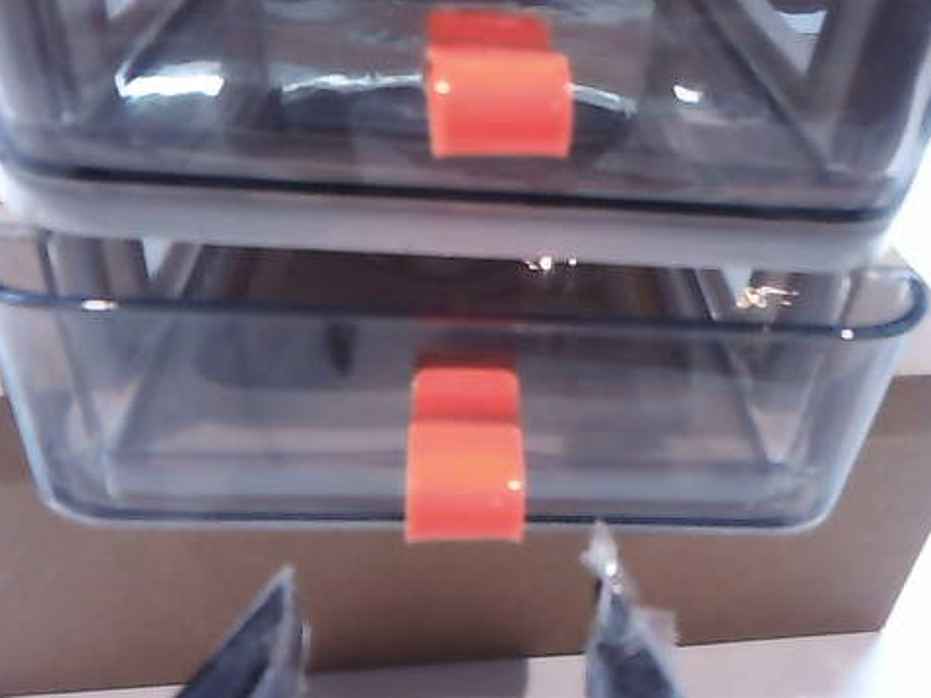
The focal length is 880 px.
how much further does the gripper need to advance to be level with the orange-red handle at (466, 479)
Still 1.1 inches.
